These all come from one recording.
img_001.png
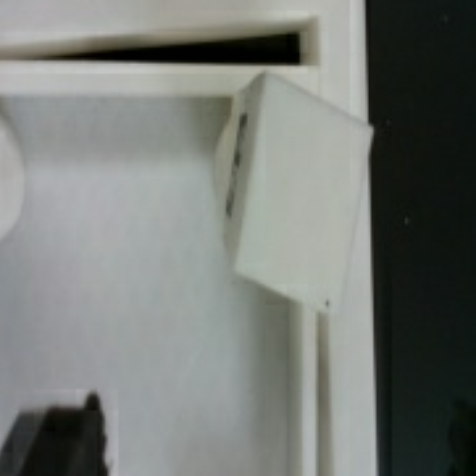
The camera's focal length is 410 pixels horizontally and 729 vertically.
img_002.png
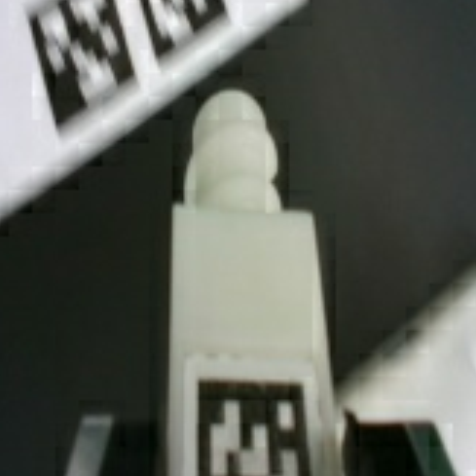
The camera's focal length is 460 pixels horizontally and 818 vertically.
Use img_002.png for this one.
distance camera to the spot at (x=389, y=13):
30 centimeters
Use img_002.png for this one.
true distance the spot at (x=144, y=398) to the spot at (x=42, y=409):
5 centimeters
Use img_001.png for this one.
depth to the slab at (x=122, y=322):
19 centimeters
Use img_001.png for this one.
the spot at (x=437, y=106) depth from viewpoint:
21 centimeters
